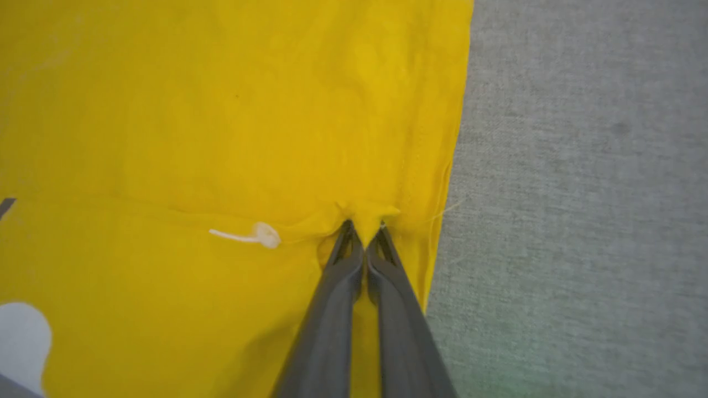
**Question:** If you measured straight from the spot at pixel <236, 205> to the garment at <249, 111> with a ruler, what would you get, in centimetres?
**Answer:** 4.2 cm

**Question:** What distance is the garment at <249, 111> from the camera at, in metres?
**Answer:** 0.118 m

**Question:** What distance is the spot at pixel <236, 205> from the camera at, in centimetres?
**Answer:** 10.7 cm

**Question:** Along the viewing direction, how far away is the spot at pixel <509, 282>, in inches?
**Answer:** 3.4 in

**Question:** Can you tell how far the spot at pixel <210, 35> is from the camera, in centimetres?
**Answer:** 13.3 cm

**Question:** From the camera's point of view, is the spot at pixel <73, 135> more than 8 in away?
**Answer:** No

